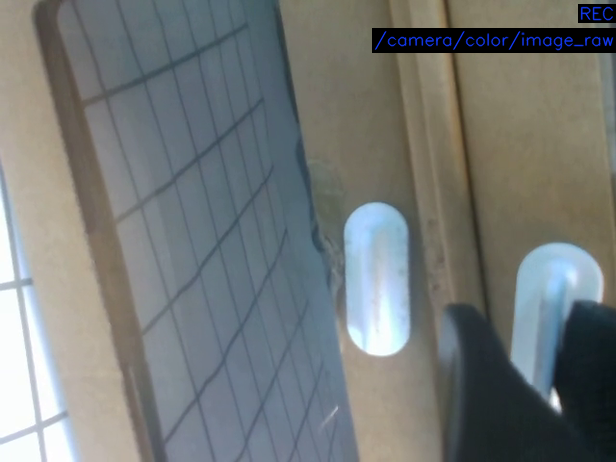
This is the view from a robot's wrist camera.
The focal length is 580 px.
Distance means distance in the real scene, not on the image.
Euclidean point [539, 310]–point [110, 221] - 12.7 cm
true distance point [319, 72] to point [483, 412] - 9.3 cm
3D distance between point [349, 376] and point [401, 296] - 2.9 cm
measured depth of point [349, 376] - 15.7 cm
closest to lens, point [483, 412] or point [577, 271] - point [483, 412]
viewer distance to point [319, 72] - 14.1 cm
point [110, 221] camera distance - 18.4 cm
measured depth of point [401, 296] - 14.5 cm
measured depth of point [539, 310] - 12.4 cm
